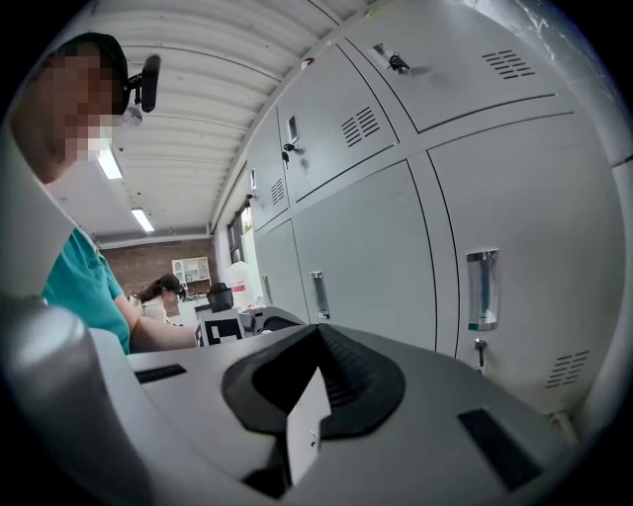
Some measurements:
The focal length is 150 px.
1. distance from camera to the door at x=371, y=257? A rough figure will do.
240 mm
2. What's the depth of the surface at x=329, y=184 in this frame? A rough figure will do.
286 mm
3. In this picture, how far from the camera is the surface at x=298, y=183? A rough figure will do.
354 mm
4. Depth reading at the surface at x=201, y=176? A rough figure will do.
1949 mm
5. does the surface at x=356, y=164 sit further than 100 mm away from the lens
Yes
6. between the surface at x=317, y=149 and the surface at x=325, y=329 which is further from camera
The surface at x=317, y=149
